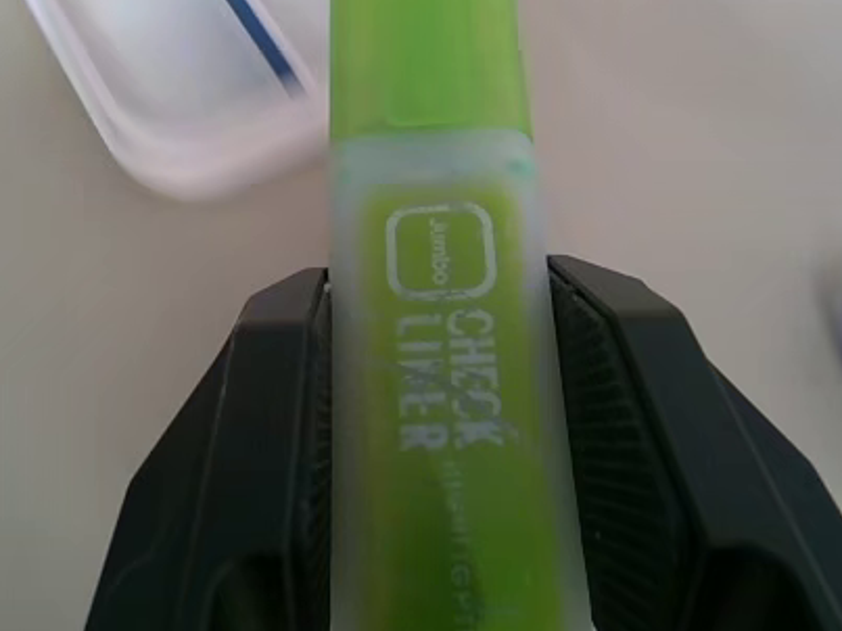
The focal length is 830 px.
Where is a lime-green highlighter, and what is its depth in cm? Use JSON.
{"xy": [437, 343], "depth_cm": 8.1}
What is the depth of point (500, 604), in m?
0.072
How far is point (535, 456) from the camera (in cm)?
7.7
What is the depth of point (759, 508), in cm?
5.9
